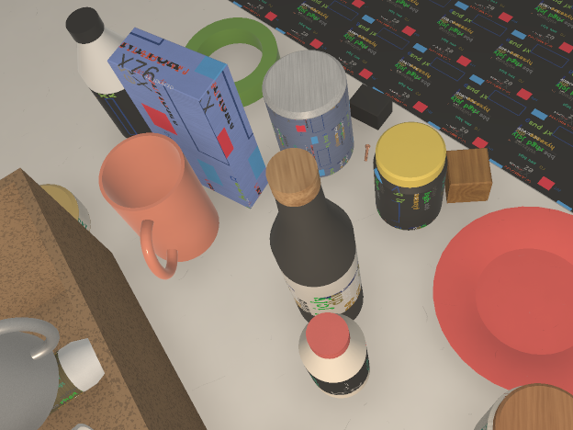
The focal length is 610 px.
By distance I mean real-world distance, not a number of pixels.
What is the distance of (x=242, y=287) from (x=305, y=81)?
0.196m

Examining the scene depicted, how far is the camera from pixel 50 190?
0.616 meters

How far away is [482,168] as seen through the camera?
54.8 cm

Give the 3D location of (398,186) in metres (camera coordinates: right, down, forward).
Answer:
(0.091, -0.024, 0.501)

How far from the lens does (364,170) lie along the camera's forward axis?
1.996 ft

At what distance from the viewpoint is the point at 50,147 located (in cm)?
68.5

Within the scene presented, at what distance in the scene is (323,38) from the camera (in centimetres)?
168.8

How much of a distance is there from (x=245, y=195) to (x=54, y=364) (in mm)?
225

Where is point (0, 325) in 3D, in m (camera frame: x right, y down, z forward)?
(-0.200, 0.077, 0.425)

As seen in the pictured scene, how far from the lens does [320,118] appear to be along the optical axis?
0.522 m

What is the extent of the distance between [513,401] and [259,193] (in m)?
0.316

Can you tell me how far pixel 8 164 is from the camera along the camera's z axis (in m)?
0.684

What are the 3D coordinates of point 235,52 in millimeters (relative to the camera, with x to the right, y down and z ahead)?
(-58, -185, 702)

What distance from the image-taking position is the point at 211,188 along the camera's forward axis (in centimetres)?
62.3

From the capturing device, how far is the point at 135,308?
0.552 m
